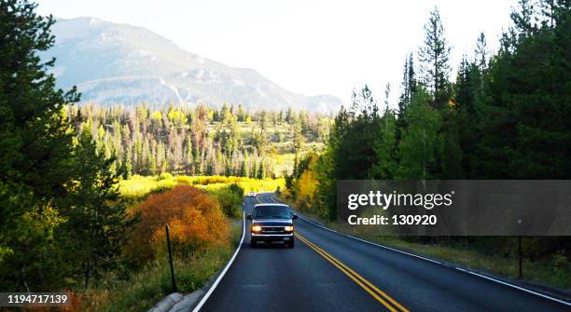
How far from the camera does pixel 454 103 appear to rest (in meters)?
50.7

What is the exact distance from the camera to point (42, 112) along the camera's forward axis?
63.0 ft

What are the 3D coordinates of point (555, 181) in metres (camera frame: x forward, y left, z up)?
(23.14, -11.60, -1.08)

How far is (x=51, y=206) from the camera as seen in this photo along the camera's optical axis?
20.1 metres

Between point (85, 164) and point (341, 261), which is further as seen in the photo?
point (85, 164)

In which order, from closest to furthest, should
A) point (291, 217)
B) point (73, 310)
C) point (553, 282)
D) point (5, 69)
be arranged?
point (73, 310) < point (553, 282) < point (5, 69) < point (291, 217)

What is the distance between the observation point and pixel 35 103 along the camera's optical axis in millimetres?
18656

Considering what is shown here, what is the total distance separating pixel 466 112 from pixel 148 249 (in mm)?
24314

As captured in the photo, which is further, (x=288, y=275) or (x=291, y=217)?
(x=291, y=217)

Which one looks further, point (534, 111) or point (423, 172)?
point (423, 172)

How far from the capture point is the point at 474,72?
6028cm

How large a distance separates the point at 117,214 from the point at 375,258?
15.7 m

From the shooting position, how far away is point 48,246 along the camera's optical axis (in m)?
17.2

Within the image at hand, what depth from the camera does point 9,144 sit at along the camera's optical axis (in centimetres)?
1362

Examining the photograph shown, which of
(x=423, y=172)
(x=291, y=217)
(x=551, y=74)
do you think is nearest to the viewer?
(x=551, y=74)

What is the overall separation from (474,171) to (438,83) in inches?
913

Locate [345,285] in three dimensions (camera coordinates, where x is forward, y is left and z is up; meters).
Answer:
(14.78, -1.65, -3.56)

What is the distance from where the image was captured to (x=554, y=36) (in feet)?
85.1

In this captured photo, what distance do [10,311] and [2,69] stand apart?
10.1 m

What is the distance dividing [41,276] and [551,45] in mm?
25970

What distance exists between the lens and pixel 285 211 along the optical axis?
28578 mm

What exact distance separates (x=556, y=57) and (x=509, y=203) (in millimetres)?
8370

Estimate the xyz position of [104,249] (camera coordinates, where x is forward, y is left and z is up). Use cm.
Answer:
(2853, 956, -494)
